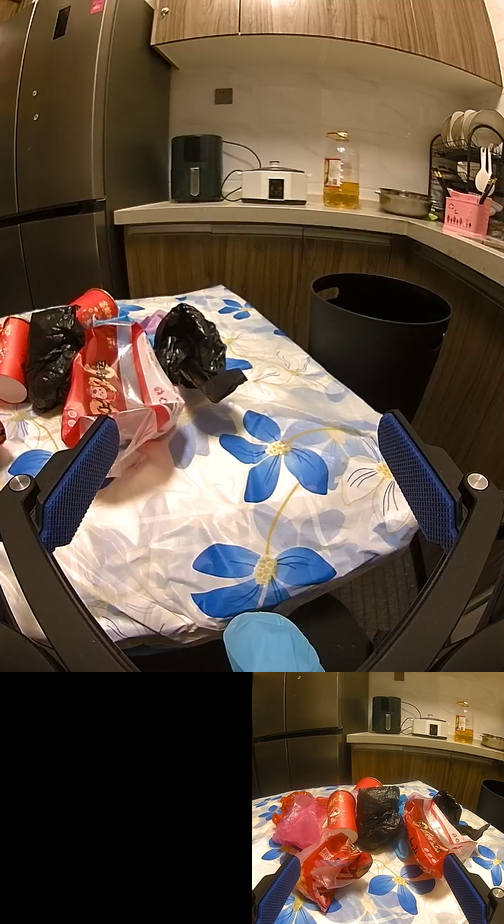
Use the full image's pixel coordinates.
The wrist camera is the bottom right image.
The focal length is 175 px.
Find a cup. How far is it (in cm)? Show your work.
Position in the image: (342, 813)
Edges: (327, 816), (355, 815)
Size in pixels = √((355 - 327)² + (816 - 815)²) = 28 px
Physical size ≈ 4.8 cm
Depth = focal length × physical size / size in pixels = 175 × 4.8 / 28 = 30.0 cm
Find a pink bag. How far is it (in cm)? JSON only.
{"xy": [298, 825], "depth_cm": 21.7}
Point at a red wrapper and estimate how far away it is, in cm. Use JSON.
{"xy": [335, 870], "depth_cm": 18.8}
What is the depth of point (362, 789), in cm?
31.4
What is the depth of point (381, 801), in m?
0.296
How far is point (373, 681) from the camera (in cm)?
125.3
